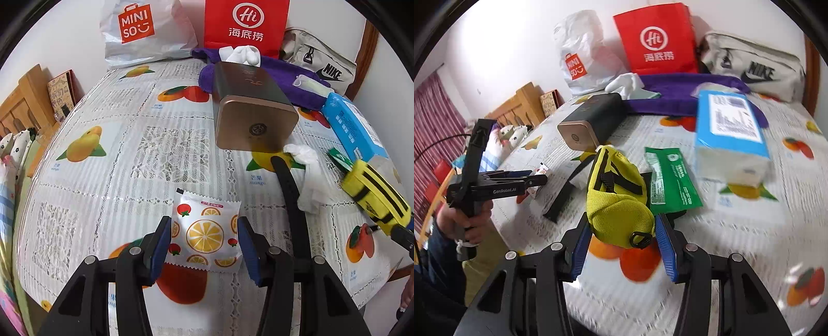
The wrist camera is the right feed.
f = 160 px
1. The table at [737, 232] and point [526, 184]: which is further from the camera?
Probably point [526, 184].
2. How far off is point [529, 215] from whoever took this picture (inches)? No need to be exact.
The depth is 9 in.
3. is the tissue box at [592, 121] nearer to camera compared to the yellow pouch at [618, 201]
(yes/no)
No
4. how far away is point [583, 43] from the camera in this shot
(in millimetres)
I'd say 369 mm.
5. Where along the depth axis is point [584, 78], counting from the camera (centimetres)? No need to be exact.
That's 47 cm.
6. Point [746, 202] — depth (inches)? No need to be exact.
6 in or so.
